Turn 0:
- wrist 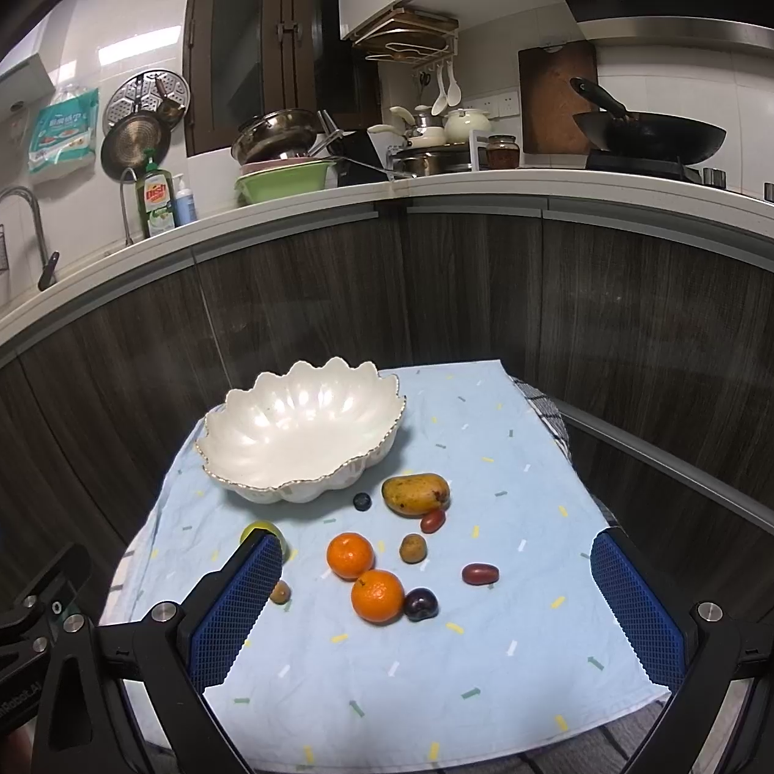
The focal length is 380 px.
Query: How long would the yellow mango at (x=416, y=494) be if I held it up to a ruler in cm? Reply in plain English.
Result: Roughly 7.0 cm at its longest.
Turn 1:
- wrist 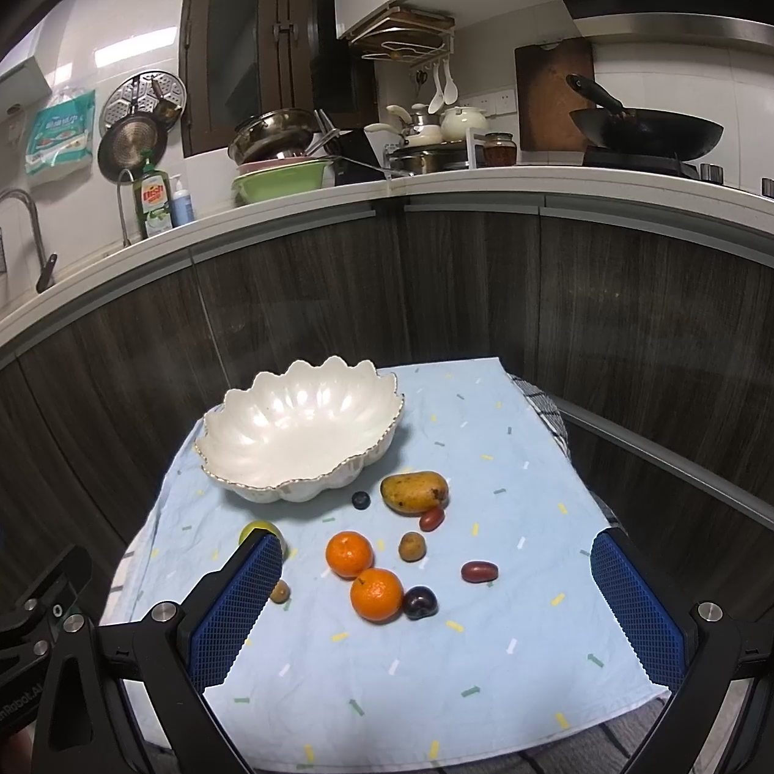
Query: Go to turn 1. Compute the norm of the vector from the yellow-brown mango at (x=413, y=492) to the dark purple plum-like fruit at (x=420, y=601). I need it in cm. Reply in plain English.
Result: It comes to 12.1 cm.
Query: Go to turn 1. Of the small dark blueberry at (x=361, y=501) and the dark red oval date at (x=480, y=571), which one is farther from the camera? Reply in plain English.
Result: The small dark blueberry sits farther back.
